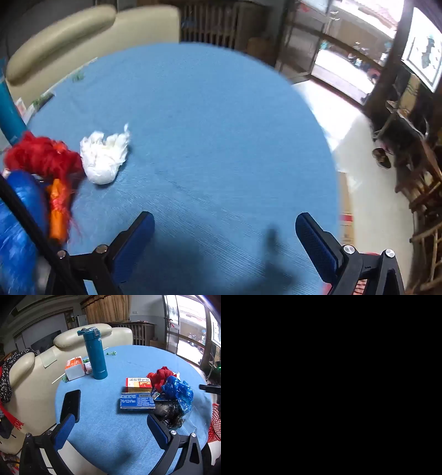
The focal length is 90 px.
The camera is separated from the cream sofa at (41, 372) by 17.7 in.
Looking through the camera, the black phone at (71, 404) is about 12.1 in away.
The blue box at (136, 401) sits 9.6 in from the camera.
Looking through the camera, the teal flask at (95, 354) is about 12.4 in away.
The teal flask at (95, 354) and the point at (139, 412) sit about 10.6 in from each other.
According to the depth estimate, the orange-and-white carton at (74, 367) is 15.5 in from the camera.
